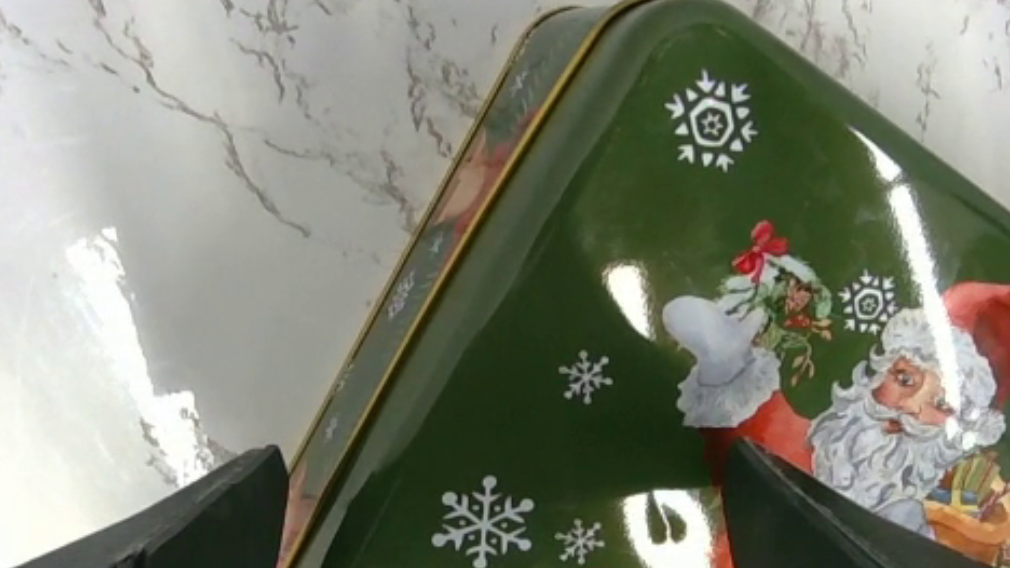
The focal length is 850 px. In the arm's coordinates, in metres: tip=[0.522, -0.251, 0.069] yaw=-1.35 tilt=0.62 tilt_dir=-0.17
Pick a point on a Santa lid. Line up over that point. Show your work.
Santa lid: at (987, 312)
Where the gripper would land: (499, 459)
Offset right in the picture ≈ 0.090 m
Offset up in the picture ≈ 0.023 m
Picture right, in the arm's axes = (cos(yaw), sin(yaw)) = (cos(-1.35), sin(-1.35)) = (0.219, -0.976)
Picture up, in the arm's axes = (-sin(yaw), cos(yaw)) = (0.976, 0.219)
Move = offset right × picture right + offset up × picture up = 0.090 × (0.219, -0.976) + 0.023 × (0.976, 0.219) = (0.042, -0.083) m
Goal = tip + move = (0.522, -0.251) + (0.042, -0.083) = (0.564, -0.334) m
Distance to move = √(0.042² + (-0.083)²) = 0.093 m
Already lined up (within 0.02 m)? 0.093 ≥ 0.02, so no
